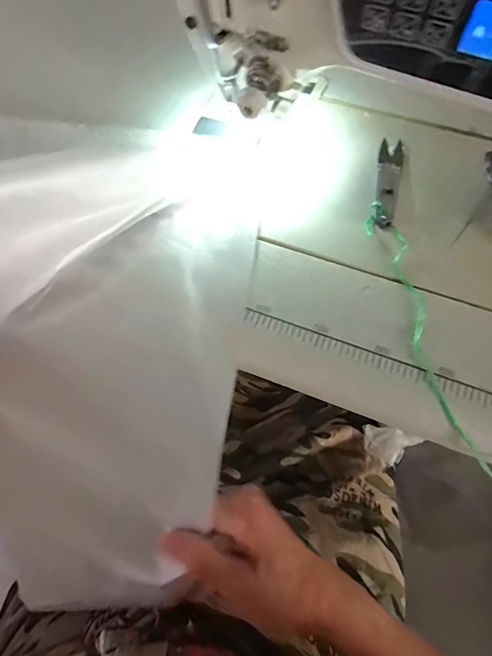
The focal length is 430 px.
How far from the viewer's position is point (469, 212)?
1.225 ft

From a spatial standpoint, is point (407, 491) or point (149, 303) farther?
point (407, 491)

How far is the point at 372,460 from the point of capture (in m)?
0.492

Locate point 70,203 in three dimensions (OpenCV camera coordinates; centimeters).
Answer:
(-13.4, -9.5, 32.4)

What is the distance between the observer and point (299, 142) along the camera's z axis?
15.84 inches

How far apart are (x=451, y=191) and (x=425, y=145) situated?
0.173 ft

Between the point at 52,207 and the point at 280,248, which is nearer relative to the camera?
the point at 52,207

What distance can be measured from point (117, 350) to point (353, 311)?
195 millimetres

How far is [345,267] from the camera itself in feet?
1.164

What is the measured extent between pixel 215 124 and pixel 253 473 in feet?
1.214

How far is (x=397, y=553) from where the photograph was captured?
45.0 cm

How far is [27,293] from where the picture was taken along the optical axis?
34.8cm

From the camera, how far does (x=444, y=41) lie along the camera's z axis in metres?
0.214

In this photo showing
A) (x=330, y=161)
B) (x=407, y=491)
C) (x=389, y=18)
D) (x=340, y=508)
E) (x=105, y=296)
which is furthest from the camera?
(x=407, y=491)

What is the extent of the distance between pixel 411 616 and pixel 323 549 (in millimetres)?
499

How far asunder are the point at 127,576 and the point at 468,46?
36.2cm

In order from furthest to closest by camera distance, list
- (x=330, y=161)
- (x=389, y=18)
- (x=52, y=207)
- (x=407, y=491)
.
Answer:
(x=407, y=491) > (x=330, y=161) > (x=52, y=207) > (x=389, y=18)

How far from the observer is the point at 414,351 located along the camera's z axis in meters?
0.326

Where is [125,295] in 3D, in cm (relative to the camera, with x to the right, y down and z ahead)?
(-9.9, -2.7, 34.9)

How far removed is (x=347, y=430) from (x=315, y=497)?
0.295 ft

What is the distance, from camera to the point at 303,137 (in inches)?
15.84

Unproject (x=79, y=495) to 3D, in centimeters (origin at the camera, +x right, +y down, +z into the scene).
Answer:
(-12.9, 13.0, 33.0)

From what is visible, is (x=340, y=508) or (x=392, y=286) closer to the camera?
(x=392, y=286)
